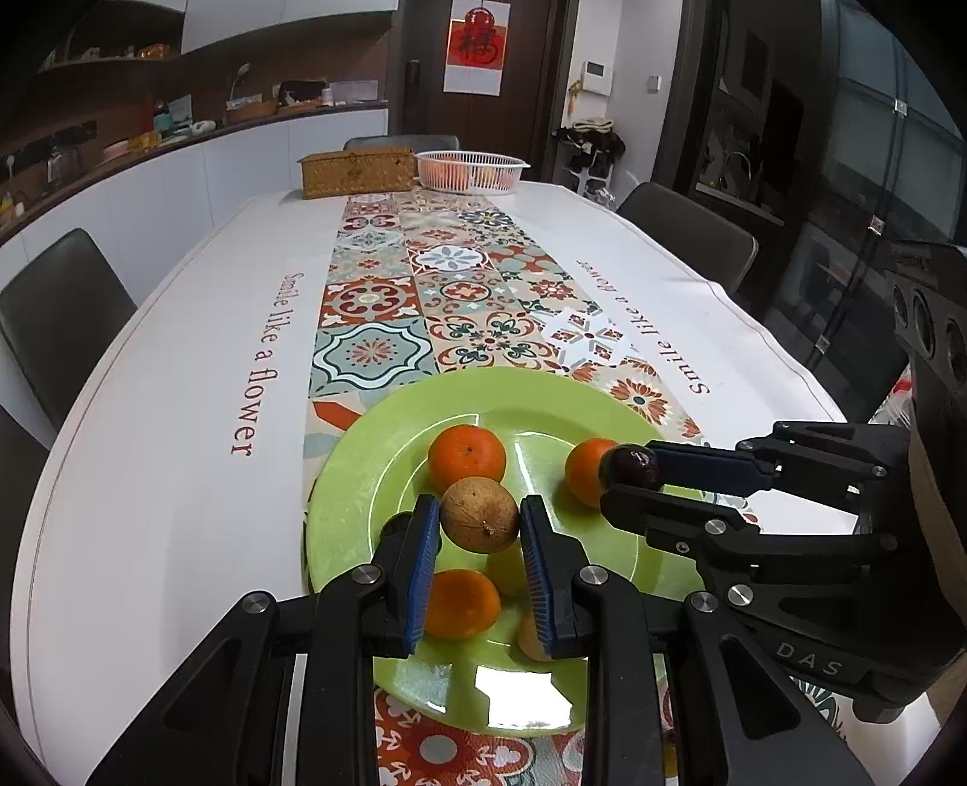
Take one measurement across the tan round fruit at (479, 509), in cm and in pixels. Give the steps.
Actual size ≈ 2.5 cm
Edges: (479, 477), (479, 552)
Size in pixels = 552 - 477 = 75 px
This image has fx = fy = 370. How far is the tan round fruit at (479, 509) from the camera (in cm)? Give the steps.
Depth = focal length · actual size / size in pixels = 370 · 2.5 / 75 = 12.3 cm
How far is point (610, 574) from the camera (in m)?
0.08
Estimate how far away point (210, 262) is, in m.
0.43
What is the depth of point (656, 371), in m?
0.31
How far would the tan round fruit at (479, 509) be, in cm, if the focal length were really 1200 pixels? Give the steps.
Depth = focal length · actual size / size in pixels = 1200 · 2.5 / 75 = 40.0 cm
